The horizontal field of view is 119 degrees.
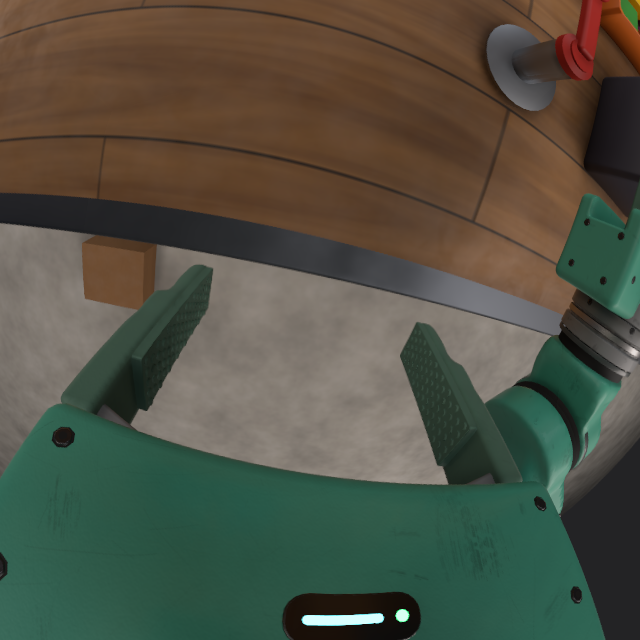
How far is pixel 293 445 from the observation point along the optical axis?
157.5cm

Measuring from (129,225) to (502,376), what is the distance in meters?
1.807

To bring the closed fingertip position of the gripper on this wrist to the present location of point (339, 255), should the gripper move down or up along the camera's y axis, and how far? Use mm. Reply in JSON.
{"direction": "up", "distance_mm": 52}

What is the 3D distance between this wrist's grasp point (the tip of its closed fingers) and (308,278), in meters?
0.985

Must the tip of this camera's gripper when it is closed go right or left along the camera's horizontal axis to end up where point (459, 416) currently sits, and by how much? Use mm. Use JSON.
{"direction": "right", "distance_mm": 51}

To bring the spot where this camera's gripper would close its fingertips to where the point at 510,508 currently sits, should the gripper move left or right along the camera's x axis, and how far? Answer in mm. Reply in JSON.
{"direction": "right", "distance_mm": 42}

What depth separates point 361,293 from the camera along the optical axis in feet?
3.844

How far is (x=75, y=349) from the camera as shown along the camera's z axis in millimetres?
1145

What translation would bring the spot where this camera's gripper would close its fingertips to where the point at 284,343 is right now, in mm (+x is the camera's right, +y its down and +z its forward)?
(-141, 98, 1099)

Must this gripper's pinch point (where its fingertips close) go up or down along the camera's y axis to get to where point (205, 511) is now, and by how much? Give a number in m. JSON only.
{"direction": "down", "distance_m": 0.029}

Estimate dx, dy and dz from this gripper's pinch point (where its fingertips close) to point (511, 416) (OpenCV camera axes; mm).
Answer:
(124, 64, 17)

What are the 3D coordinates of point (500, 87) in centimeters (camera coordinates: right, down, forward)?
(15.7, -20.3, 18.2)

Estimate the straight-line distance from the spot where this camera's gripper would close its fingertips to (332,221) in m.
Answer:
0.124

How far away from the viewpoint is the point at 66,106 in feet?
0.509

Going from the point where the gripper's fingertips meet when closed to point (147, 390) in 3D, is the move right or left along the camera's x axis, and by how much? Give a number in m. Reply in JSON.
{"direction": "left", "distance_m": 0.048}

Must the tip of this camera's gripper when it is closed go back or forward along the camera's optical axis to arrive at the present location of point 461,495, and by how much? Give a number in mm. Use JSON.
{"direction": "back", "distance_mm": 98}

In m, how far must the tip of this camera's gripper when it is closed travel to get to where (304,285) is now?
0.994

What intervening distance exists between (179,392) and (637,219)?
152.7 cm

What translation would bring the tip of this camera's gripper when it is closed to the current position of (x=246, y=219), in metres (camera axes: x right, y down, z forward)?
(-0.056, -0.078, 0.087)

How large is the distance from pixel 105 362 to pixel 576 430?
236mm
